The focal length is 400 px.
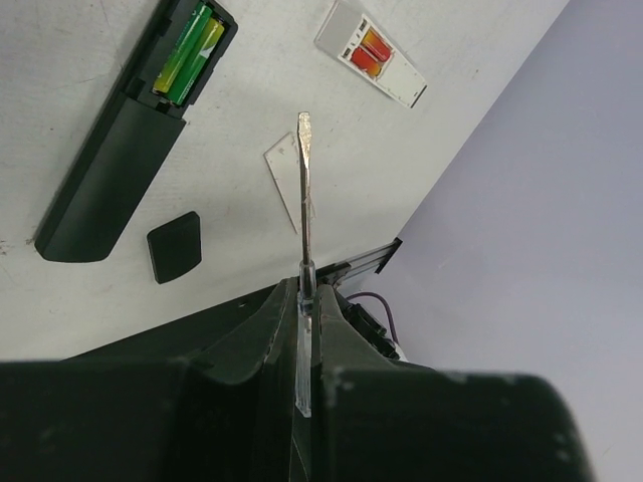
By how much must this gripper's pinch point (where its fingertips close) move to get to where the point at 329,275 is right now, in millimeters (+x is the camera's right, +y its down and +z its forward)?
(20, 29, 455)

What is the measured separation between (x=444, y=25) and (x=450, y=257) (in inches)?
19.55

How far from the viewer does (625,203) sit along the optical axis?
24.12 inches

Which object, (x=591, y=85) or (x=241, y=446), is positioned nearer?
(x=241, y=446)

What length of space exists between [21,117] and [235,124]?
0.381 feet

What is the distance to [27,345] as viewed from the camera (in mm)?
245

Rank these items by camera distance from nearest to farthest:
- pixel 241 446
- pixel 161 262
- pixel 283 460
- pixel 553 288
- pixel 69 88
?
pixel 241 446, pixel 283 460, pixel 69 88, pixel 161 262, pixel 553 288

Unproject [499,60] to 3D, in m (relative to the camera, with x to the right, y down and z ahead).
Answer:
(0.248, -0.255, 0.538)

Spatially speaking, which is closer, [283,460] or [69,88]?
[283,460]

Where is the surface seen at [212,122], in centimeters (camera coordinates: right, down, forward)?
(-6.3, -7.3, 23.3)

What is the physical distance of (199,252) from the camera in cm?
30.5

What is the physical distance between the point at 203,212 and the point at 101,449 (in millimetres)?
266

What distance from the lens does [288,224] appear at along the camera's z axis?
1.306ft

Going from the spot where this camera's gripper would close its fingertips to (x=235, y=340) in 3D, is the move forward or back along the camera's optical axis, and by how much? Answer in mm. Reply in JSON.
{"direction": "back", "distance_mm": 60}

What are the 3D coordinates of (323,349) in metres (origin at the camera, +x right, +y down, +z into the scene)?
(0.001, 0.022, 0.084)

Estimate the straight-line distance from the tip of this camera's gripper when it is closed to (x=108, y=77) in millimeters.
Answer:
127

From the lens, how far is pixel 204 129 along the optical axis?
0.232 meters

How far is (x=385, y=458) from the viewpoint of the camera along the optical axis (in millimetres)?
29

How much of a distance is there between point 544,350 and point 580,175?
31.6 cm

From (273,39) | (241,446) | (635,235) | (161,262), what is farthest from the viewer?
(635,235)

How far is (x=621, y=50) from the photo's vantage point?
0.589 m

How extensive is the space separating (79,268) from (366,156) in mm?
295

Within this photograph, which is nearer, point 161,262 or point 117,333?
point 161,262

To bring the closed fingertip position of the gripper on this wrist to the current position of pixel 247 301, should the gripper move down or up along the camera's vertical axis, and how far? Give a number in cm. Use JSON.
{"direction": "down", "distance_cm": 4.8}

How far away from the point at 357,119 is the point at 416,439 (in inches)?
13.93

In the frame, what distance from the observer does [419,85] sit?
1.148 ft

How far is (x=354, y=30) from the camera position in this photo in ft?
0.771
